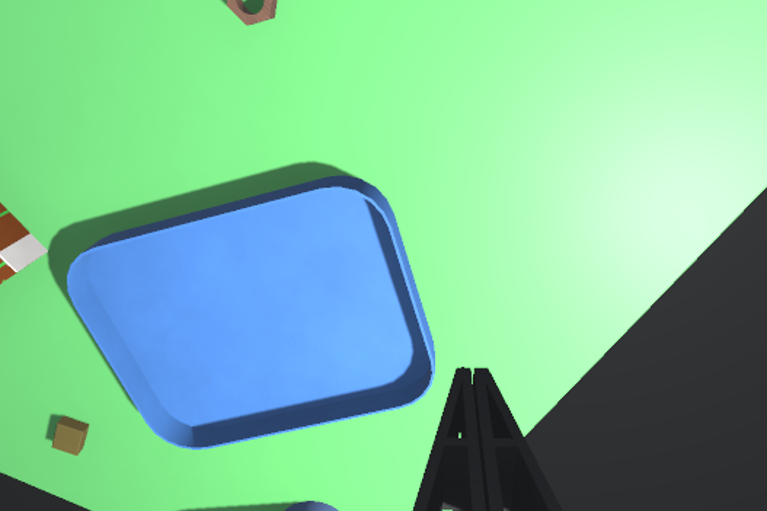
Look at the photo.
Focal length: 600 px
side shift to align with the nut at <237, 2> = left: 12.7 centimetres
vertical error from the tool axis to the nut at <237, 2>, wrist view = up: 8.0 centimetres
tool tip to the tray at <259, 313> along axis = 28.6 centimetres
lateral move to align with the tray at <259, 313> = left: 14.6 centimetres
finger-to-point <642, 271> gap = 33.9 centimetres
